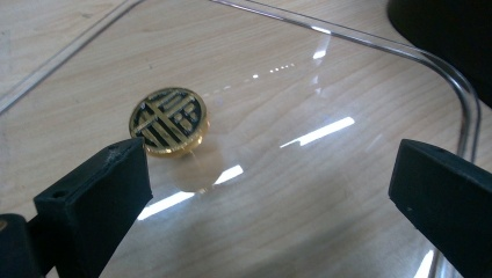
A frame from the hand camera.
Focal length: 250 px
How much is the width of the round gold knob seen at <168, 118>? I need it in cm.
Approximately 3.3 centimetres.
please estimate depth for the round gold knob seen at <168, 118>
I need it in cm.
About 10.4 centimetres.
